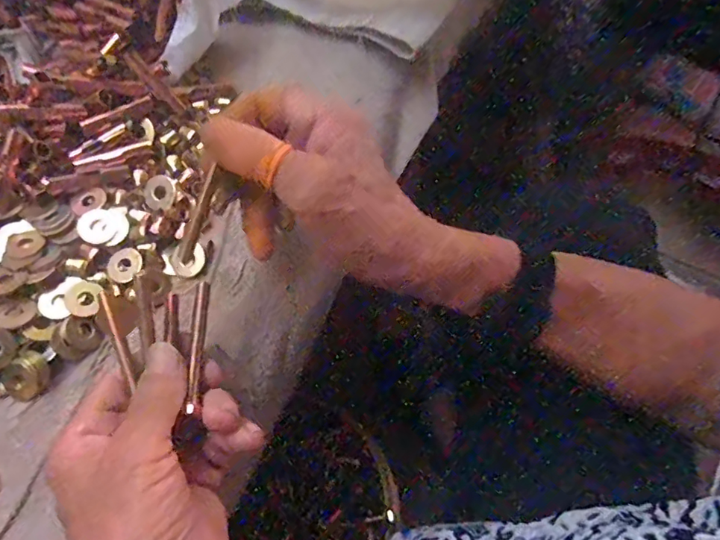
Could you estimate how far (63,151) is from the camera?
0.289 m

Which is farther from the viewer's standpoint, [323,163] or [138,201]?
[138,201]

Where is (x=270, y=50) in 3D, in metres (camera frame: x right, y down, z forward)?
(-0.064, -0.154, 0.348)

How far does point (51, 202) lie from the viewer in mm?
278

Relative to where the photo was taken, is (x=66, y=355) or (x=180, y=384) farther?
(x=66, y=355)

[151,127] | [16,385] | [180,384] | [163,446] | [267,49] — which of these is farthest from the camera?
[267,49]

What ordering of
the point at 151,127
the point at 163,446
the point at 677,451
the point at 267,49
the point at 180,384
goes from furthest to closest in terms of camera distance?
the point at 267,49 > the point at 151,127 > the point at 677,451 > the point at 180,384 > the point at 163,446

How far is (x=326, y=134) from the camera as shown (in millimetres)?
220

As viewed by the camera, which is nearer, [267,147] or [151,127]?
[267,147]

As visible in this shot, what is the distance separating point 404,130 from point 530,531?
264 millimetres

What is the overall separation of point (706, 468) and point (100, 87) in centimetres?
40.3

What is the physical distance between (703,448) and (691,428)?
1.1cm

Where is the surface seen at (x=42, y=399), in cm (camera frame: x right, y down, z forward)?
(-16.6, 6.8, 25.2)

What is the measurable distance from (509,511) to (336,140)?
0.817ft

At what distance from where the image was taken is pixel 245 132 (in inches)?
8.61

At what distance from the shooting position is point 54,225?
27.5cm

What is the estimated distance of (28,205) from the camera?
27.6cm

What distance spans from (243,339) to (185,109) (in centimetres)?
15.8

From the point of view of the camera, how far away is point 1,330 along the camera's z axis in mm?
245

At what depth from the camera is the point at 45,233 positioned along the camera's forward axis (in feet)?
0.893

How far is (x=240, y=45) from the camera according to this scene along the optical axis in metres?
0.349

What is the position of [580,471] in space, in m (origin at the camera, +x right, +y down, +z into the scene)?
(0.130, 0.120, 0.308)

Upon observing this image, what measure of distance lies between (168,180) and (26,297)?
0.333ft
